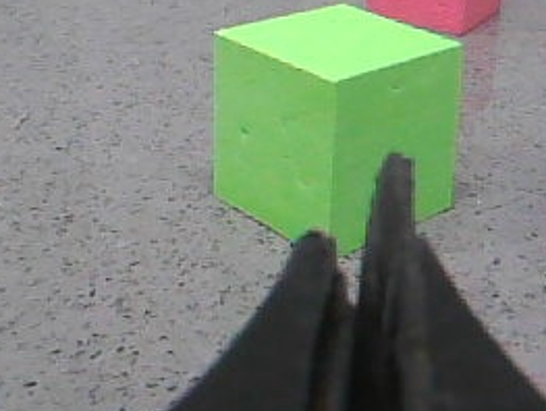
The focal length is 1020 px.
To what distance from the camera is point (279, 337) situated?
97mm

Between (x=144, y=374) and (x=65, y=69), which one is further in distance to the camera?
(x=65, y=69)

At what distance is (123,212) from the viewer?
355 mm

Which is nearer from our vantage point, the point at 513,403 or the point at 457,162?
the point at 513,403

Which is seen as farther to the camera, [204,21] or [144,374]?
[204,21]

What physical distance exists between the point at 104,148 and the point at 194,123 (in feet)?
0.136

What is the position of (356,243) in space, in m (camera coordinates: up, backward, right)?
(-0.012, -0.331, 0.027)

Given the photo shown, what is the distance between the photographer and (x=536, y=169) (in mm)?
389

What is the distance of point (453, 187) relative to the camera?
1.225 feet

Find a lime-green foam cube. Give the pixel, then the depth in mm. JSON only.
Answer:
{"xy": [337, 123], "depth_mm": 304}

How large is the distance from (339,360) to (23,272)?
228mm

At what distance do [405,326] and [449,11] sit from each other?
1.510ft

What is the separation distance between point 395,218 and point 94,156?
0.289 meters

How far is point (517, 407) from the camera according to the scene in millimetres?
83

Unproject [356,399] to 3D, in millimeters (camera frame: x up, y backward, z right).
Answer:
(-21, -114, 9)

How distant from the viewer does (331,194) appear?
315mm

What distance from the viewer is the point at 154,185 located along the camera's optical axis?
0.373m

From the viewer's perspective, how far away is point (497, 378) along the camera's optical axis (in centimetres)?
8.8
